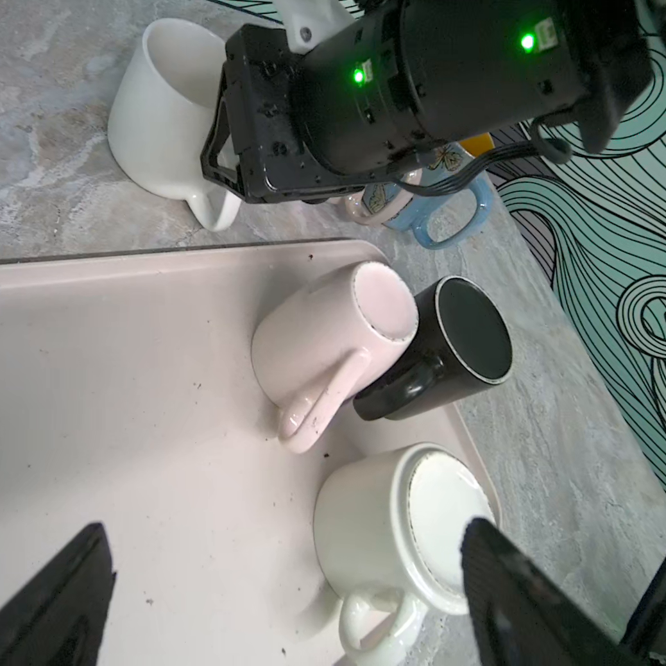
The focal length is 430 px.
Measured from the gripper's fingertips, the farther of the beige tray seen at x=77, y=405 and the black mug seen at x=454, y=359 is the black mug.
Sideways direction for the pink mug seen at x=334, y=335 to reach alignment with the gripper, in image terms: left.
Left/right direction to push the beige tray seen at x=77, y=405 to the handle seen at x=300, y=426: right.
